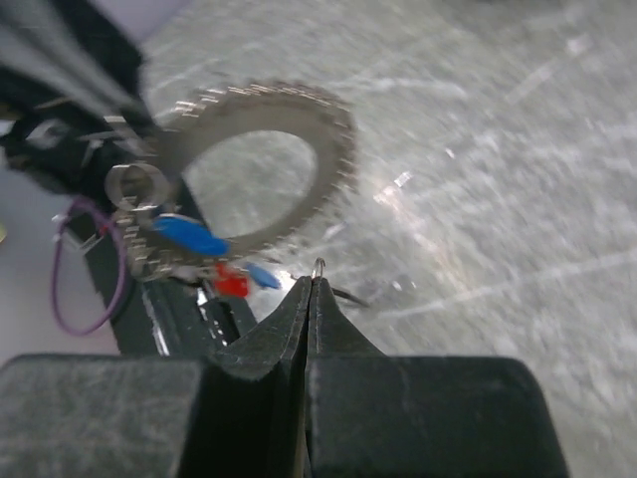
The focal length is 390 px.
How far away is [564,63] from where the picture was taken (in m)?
0.379

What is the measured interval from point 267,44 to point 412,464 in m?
0.589

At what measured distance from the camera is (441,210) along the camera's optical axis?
1.209ft

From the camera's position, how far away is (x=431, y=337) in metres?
0.332

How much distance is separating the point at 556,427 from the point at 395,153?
27.5 cm

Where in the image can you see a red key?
(231, 284)

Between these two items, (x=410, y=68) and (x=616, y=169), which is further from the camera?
(x=410, y=68)

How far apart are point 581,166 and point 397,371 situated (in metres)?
0.383

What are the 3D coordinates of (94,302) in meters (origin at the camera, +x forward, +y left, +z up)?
(0.471, 0.282, -0.079)

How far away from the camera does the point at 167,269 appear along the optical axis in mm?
209

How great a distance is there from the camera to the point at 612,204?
12.61 inches

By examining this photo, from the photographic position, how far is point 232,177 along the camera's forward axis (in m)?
0.473

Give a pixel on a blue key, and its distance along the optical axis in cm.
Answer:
[189,236], 20.8 cm

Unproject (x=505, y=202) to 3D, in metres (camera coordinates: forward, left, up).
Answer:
(0.351, -0.162, 0.031)

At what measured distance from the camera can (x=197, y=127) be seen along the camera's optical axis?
0.555 ft

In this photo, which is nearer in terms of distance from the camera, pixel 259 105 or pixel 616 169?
pixel 259 105

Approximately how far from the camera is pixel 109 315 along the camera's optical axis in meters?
0.451

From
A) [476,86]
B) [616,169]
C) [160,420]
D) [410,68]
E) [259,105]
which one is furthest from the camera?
[410,68]

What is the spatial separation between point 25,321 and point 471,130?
58.8cm
